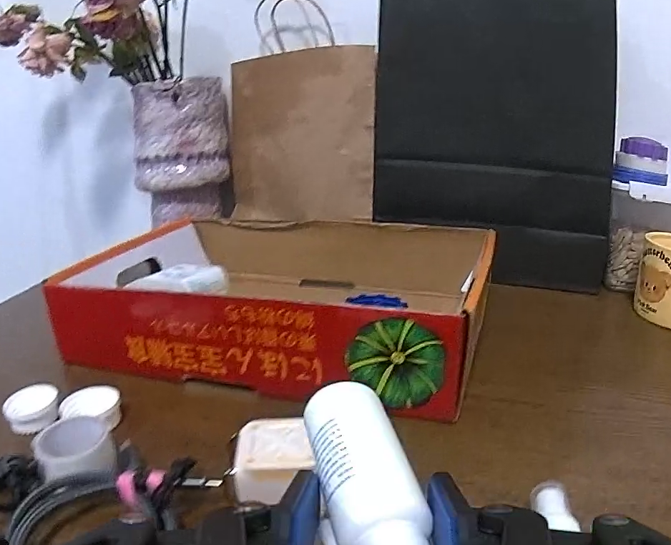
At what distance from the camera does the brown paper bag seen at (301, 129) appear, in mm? 650 mm.
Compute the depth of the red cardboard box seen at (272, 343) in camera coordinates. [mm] 327 mm.
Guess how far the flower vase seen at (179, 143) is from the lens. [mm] 653 mm.
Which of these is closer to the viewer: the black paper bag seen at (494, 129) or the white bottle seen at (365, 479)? The white bottle.
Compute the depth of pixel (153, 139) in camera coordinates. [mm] 652 mm.
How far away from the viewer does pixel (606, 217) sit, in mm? 503 mm.
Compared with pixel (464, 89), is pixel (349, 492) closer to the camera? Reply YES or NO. YES.
